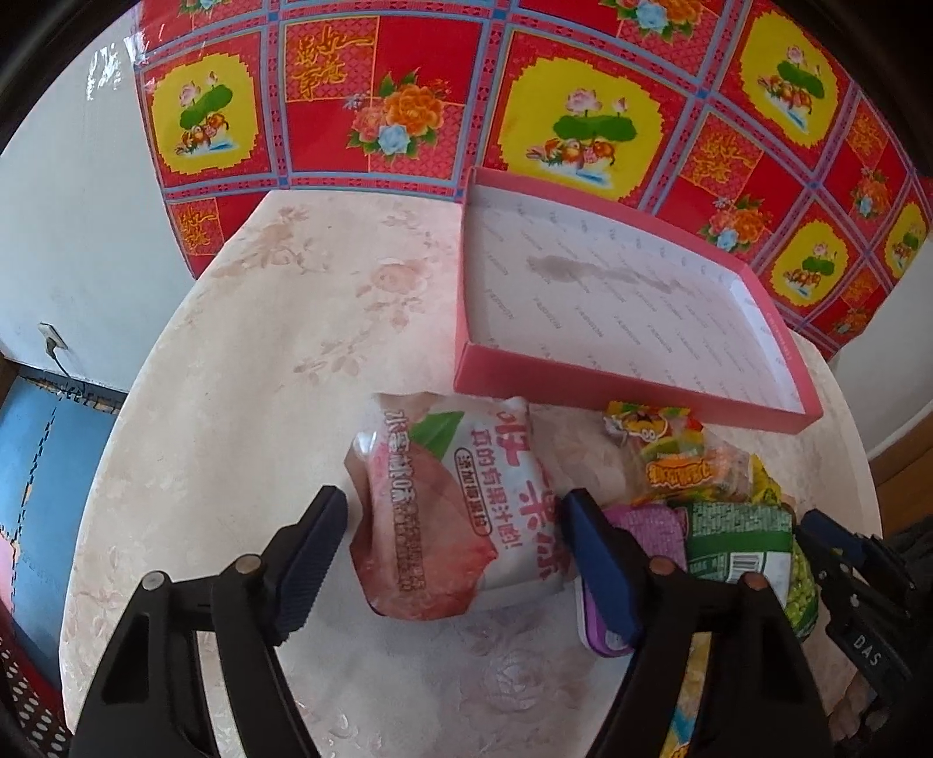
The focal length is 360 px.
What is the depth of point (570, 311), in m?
0.191
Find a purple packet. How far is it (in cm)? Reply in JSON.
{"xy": [648, 525], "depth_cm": 11.3}
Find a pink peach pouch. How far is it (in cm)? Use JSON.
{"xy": [449, 508], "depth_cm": 9.6}
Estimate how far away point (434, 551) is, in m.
0.088
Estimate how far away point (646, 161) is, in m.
0.193
